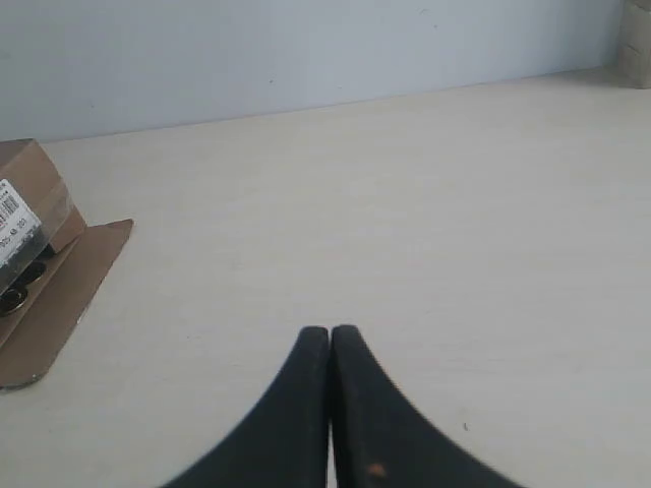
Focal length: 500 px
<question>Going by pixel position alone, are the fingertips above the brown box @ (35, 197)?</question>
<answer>No.</answer>
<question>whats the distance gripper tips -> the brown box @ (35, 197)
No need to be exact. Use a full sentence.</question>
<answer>The brown box @ (35, 197) lies roughly 380 mm from the fingertips.</answer>
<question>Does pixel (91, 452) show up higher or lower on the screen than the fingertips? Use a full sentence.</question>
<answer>In the image, pixel (91, 452) appears lower than the fingertips.</answer>
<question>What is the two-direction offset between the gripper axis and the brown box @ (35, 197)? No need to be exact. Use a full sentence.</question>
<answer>The sideways and vertical offset from the gripper's axis to the brown box @ (35, 197) is 234 mm left and 53 mm down.</answer>
